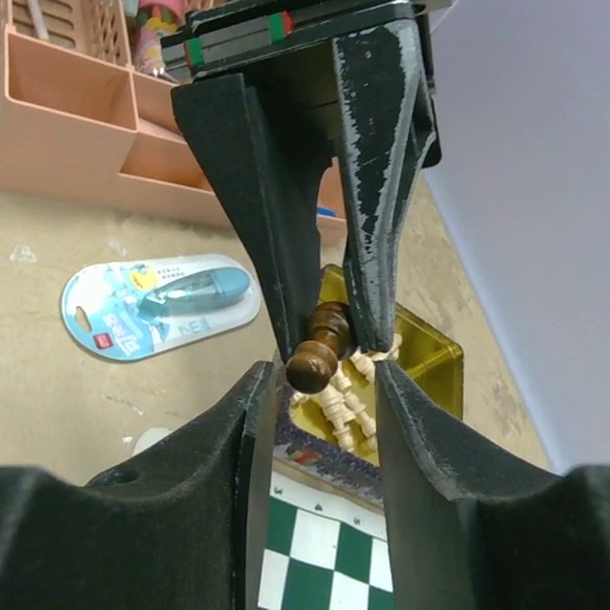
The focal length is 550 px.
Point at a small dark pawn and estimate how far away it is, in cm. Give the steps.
Pixel: (325, 348)
Endpoints: (306, 339), (342, 358)
Apparent span = sqrt((342 - 306)^2 + (358 - 339)^2) = 41 px
Real span ≈ 1.1 cm
Distance from the camera = focal length * real span / apparent span = 550 * 1.1 / 41 = 14.8 cm
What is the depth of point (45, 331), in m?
0.374
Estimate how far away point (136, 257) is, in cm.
44.3
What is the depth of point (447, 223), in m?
0.786
